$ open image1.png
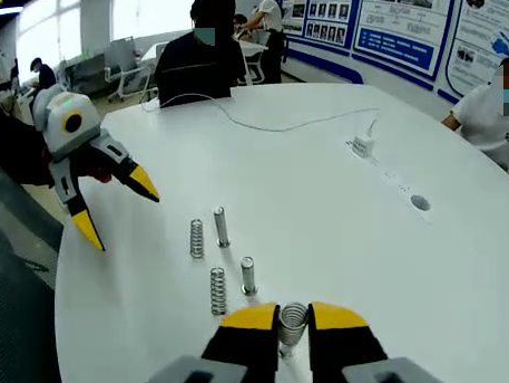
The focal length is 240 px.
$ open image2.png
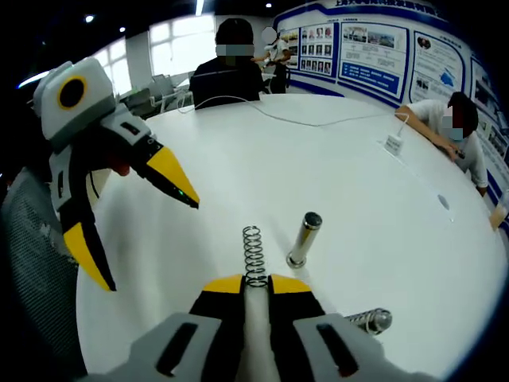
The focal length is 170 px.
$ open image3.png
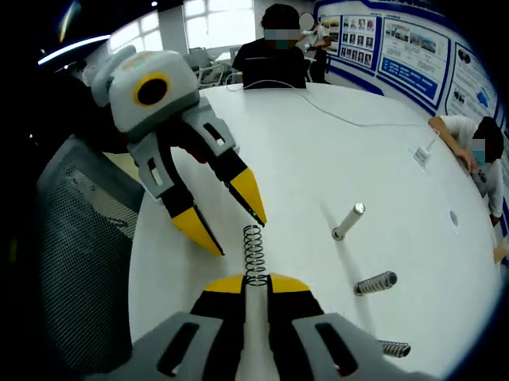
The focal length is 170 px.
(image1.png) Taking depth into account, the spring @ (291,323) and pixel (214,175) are 0.31 metres apart.
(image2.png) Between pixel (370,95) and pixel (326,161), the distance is 2.37 metres.
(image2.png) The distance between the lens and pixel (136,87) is 2.70 metres.
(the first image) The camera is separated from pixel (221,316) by 0.22 metres.
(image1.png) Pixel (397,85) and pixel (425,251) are 2.37 metres apart.
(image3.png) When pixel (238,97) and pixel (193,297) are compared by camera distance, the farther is pixel (238,97).
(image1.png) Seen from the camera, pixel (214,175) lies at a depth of 0.39 metres.
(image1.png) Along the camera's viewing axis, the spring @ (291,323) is 0.11 metres out.
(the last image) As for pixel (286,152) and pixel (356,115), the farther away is pixel (356,115).
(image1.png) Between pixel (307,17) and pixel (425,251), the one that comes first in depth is pixel (425,251).
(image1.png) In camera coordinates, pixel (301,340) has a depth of 0.19 metres.
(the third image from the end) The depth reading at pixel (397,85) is 1.91 metres.
